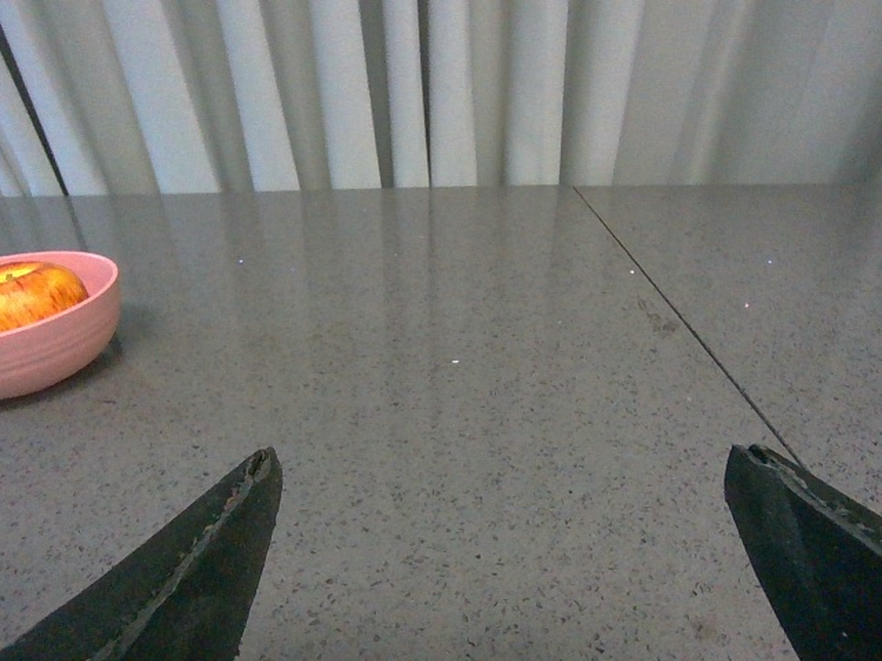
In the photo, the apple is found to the left of the gripper.
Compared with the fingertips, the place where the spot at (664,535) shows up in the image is lower.
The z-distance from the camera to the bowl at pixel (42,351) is 30.9 centimetres.
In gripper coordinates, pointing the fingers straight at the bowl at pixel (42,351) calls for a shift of 23.6 centimetres to the left and 9.2 centimetres down.
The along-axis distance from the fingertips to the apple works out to 22.7 centimetres.
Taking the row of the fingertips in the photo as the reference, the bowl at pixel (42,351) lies above it.
